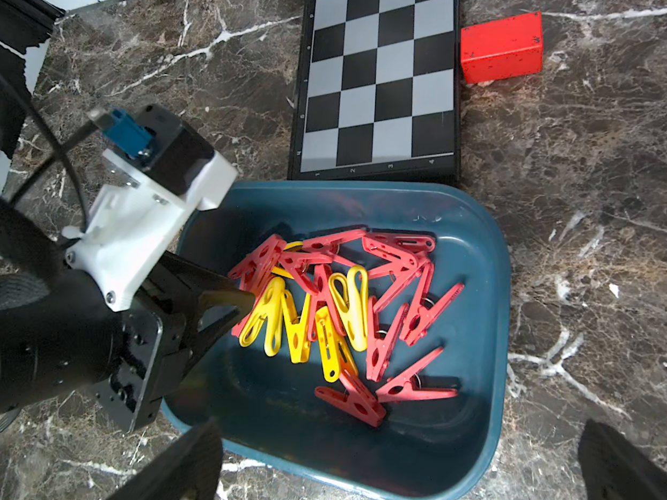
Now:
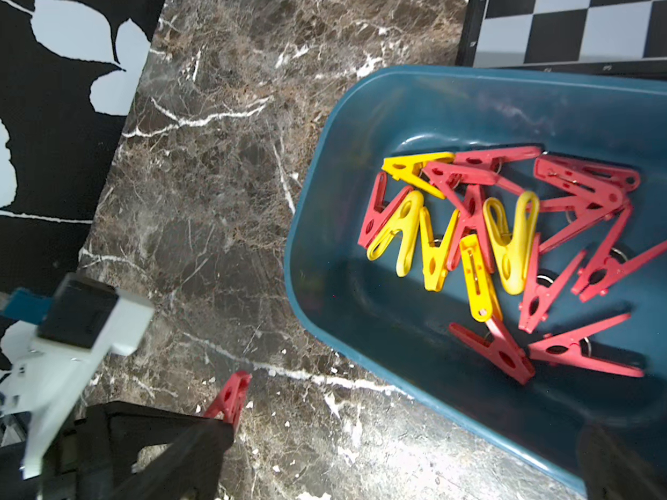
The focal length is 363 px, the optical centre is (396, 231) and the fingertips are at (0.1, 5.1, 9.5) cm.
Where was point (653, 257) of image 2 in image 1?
[450, 299]
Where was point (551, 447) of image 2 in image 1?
[400, 476]
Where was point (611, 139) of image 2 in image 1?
[409, 216]
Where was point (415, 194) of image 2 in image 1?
[276, 280]
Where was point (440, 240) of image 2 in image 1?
[300, 316]
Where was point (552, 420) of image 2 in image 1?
[402, 451]
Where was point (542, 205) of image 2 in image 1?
[369, 274]
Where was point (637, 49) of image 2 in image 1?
[407, 151]
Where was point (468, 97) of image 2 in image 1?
[301, 200]
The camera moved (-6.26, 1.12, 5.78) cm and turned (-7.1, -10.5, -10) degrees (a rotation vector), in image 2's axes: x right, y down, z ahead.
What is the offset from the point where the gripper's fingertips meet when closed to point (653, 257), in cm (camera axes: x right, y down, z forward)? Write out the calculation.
In image 1: (450, 299)
Lens distortion: small
Without the rotation = (450, 299) rotated by (7.1, 10.5, 10) degrees = (510, 270)
Shift in x = 510 - 653 = -143 px
Pixels from centre = 510 - 396 = 114 px
Depth = (focal length * move right - pixels from centre * move ahead) / shift = (363 * (-6.26) - 114 * 5.78) / (-143) = (-2272.38 - 658.92) / (-143) = -2931.3 / (-143) = 20.5 cm
Right of the camera = (x - centre x) * depth / focal length = (653 - 396) * 20.5 / 363 = 14.5 cm
Down from the camera = (y - centre y) * depth / focal length = (257 - 231) * 20.5 / 363 = 1.5 cm
Offset = (right, down, depth) - fingertips = (14.5, 1.5, 20.5) - (0.1, 5.1, 9.5) = (14.4, -3.6, 11.0) cm
If I closed now, would that point be between the fingertips? no
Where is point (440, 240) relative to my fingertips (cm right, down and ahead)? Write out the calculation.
In image 1: (300, 316)
Lens distortion: small
Without the rotation = (300, 316) rotated by (7.1, 10.5, 10) degrees = (361, 256)
Shift in x = 361 - 440 = -79 px
Pixels from centre = 361 - 396 = -35 px
Depth = (focal length * move right - pixels from centre * move ahead) / shift = (363 * (-6.26) - (-35) * 5.78) / (-79) = (-2272.38 - (-202.3)) / (-79) = -2070.08 / (-79) = 26.2 cm
Right of the camera = (x - centre x) * depth / focal length = (440 - 396) * 26.2 / 363 = 3.2 cm
Down from the camera = (y - centre y) * depth / focal length = (240 - 231) * 26.2 / 363 = 0.6 cm
Offset = (right, down, depth) - fingertips = (3.2, 0.6, 26.2) - (0.1, 5.1, 9.5) = (3.1, -4.5, 16.7) cm
If I closed now, would that point be between the fingertips? no
